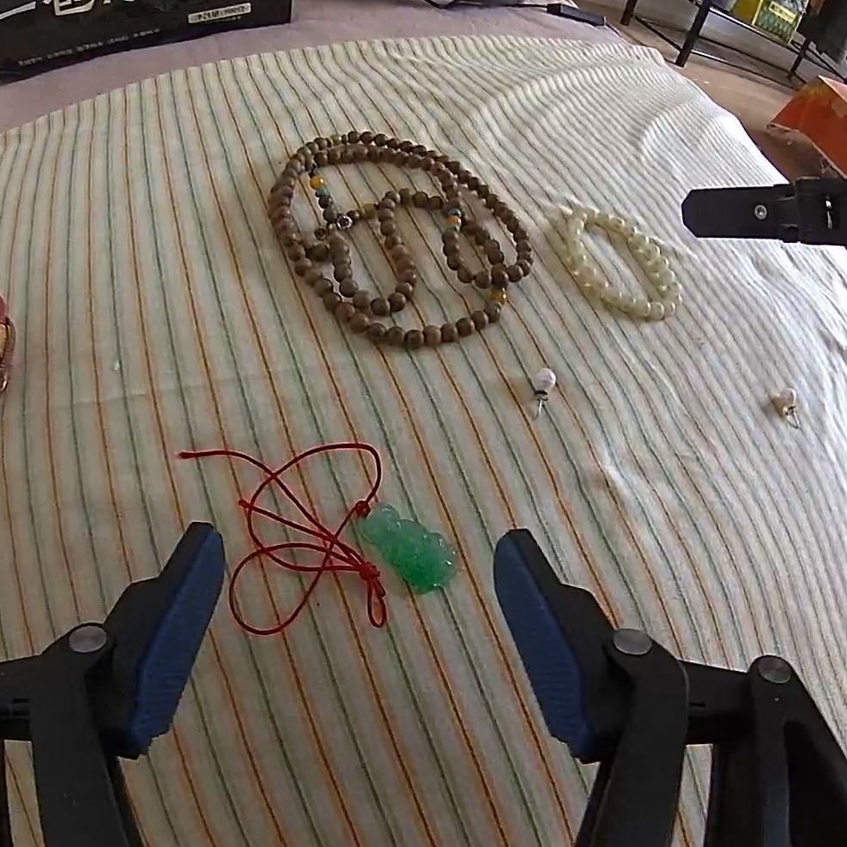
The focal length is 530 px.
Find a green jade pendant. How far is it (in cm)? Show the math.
Location: (409, 553)
Endpoints: (371, 511), (448, 584)
Apparent size = √((448 − 371)² + (584 − 511)²) = 106 px
Real size ≈ 3.1 cm
Distance from the camera = focal length × real size ÷ apparent size = 530 × 3.1 ÷ 106 = 15.5 cm
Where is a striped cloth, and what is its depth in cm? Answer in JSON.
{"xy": [145, 220], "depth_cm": 20.2}
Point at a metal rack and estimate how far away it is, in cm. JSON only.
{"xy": [686, 43], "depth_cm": 118.9}
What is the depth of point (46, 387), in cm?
16.1
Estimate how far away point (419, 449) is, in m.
0.163
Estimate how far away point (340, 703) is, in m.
0.125
